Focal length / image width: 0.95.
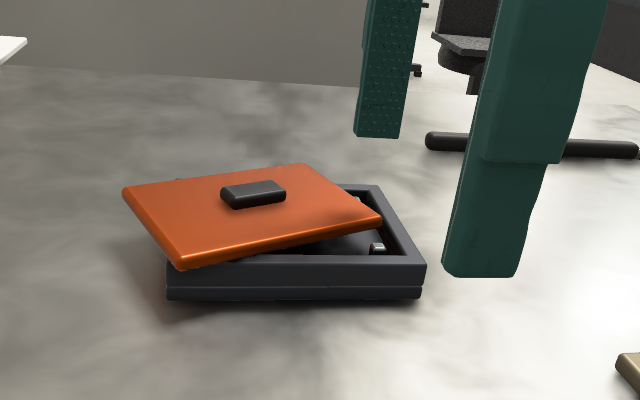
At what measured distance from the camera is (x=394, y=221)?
1.154 feet

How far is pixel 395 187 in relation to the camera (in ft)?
1.49

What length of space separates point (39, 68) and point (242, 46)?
0.59 meters

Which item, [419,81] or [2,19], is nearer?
[2,19]

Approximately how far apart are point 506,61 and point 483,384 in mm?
153

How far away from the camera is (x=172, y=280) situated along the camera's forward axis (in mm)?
289

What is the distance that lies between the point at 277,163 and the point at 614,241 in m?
0.24

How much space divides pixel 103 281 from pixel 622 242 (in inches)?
12.96

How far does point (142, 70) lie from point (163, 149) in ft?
2.52

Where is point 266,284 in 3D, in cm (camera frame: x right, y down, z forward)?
(-2.6, 4.1, 29.9)

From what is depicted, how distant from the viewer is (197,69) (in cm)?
119.3

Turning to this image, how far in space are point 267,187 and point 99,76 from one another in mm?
379

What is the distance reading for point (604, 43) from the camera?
549.4 centimetres

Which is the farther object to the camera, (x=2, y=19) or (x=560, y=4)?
(x=2, y=19)

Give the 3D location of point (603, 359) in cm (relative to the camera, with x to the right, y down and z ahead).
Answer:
(13.5, 7.6, 29.2)

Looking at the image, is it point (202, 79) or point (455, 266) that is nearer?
point (455, 266)

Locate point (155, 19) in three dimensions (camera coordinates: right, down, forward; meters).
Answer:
(-0.306, -0.336, 1.140)

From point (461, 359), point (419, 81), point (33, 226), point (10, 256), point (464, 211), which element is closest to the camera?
point (464, 211)

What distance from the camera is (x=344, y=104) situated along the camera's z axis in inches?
25.26

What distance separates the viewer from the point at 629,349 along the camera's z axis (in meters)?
0.30

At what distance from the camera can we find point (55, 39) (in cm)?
112.5

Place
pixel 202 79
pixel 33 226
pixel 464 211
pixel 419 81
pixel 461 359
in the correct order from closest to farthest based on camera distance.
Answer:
1. pixel 464 211
2. pixel 461 359
3. pixel 33 226
4. pixel 202 79
5. pixel 419 81

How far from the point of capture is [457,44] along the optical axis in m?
2.64
